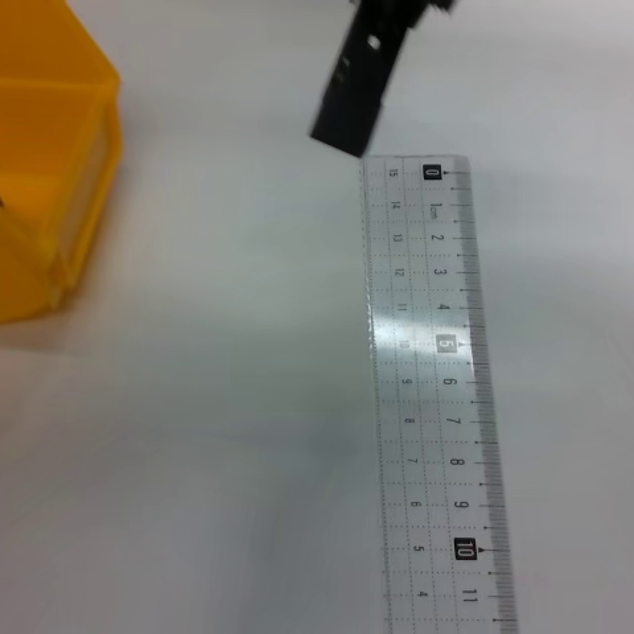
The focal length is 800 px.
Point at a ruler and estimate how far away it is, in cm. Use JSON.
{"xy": [448, 584], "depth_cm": 29.4}
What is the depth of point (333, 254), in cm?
41.3
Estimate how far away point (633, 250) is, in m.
0.413
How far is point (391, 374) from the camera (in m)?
0.359
